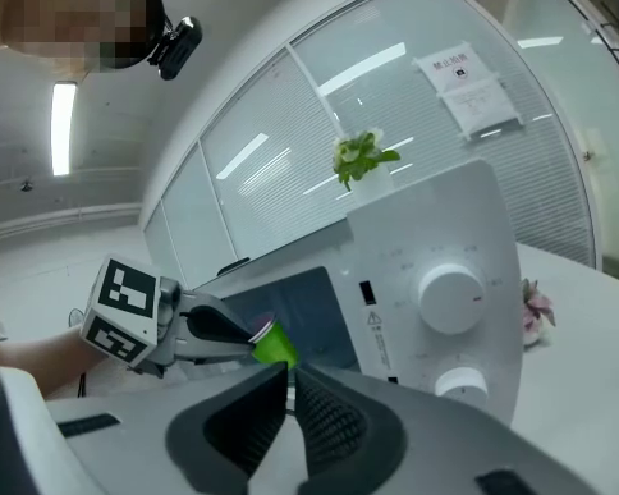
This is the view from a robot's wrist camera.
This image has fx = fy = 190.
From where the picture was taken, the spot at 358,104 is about 90.0 centimetres away.
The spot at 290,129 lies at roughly 110.5 centimetres from the camera.
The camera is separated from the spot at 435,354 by 10.8 centimetres.
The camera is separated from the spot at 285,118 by 111.1 centimetres.
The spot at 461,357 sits 9.9 centimetres from the camera.
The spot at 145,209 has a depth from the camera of 239.5 centimetres.
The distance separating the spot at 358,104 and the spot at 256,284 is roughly 110.0 centimetres.
